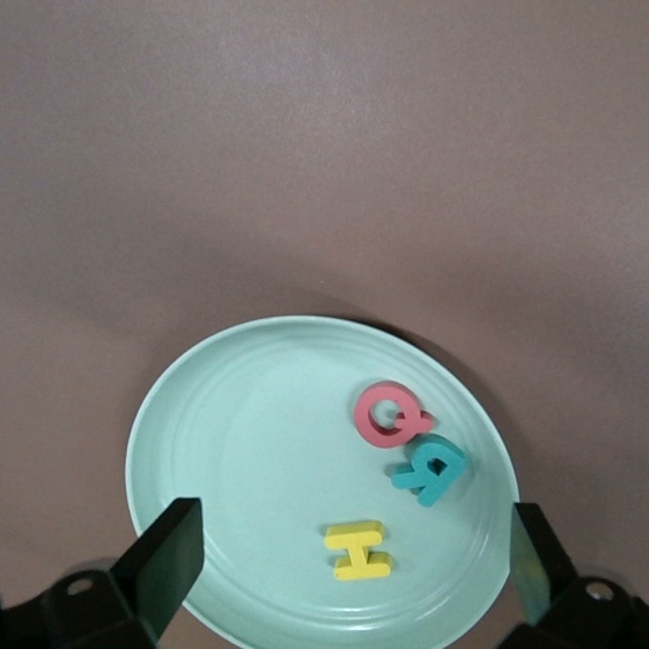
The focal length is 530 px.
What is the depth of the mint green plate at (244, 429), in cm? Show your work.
True size ≈ 19.4 cm
Edges: (127, 482), (515, 482)
Size in pixels = 515 − 127 = 388 px
Depth = focal length × true size ÷ size in pixels = 530 × 19.4 ÷ 388 = 26.5 cm
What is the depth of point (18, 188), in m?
0.260
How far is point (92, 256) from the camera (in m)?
0.266
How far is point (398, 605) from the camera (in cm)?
28.6
